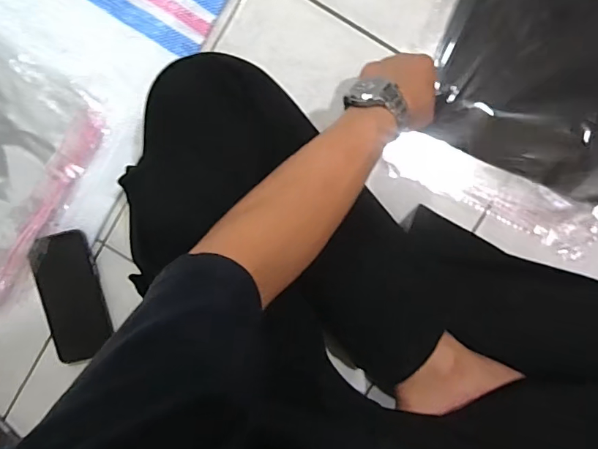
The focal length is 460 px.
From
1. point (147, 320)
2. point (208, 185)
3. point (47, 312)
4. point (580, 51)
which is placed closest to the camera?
point (147, 320)

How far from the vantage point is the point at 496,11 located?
0.543 metres

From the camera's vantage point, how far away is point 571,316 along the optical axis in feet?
1.810

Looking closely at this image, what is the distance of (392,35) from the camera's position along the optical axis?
57.0 centimetres

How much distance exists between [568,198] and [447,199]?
144mm

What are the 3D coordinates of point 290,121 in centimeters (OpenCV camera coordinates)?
(-0.8, -10.2, 45.4)

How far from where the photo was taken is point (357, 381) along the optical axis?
61.1cm

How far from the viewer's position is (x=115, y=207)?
598 mm

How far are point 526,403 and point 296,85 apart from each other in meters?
0.469

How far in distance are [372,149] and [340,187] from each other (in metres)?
0.054

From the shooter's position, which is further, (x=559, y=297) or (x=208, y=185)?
(x=559, y=297)

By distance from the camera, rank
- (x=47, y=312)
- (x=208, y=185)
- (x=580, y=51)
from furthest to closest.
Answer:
1. (x=47, y=312)
2. (x=580, y=51)
3. (x=208, y=185)

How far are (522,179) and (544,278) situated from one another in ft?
0.408

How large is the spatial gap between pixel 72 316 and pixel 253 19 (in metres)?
0.447

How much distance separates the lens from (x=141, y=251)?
1.569 feet

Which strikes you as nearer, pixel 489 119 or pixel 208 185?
pixel 208 185

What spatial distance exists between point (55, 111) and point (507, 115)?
0.555 meters

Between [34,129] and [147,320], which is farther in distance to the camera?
[34,129]

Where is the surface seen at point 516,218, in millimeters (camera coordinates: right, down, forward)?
(270, -8, 584)

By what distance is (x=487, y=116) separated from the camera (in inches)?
21.82

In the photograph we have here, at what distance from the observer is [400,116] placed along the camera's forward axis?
0.431m

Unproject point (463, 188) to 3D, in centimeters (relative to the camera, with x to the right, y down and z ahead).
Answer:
(20.4, -4.5, 58.1)

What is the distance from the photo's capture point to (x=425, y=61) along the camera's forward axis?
49.5cm
